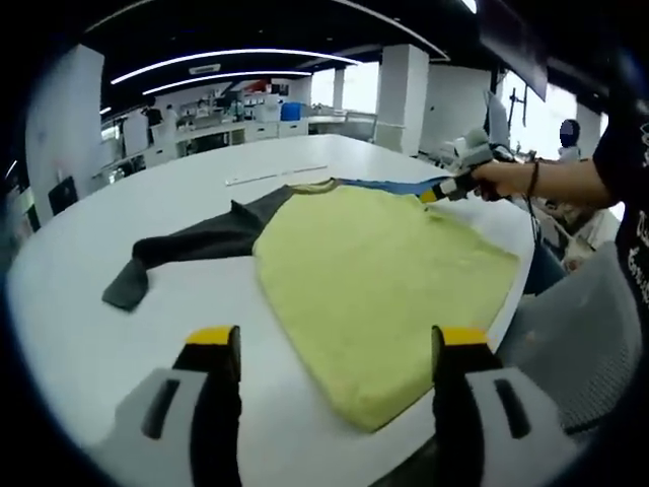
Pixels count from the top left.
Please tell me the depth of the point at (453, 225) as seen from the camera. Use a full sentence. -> The point at (453, 225) has a depth from the camera of 367 millimetres.
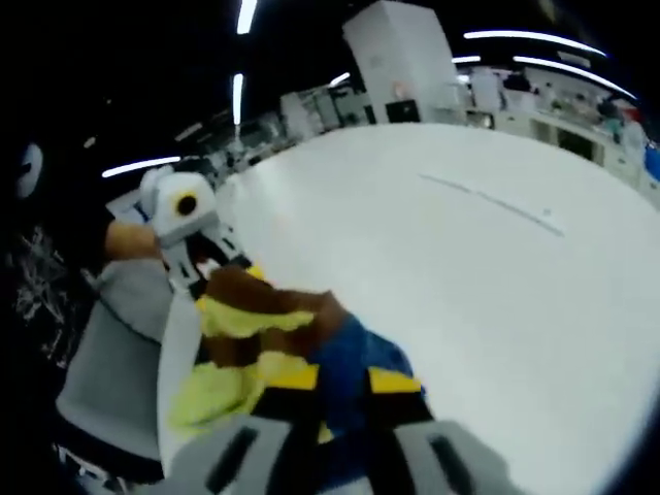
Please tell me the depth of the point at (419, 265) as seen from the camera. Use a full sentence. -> The point at (419, 265) has a depth from the camera of 222 millimetres.
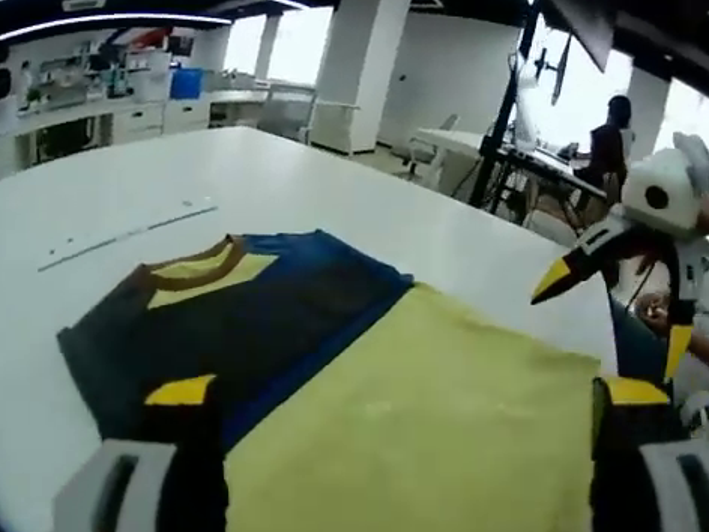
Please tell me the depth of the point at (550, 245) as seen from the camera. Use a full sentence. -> The point at (550, 245) has a depth from the camera of 544 millimetres.
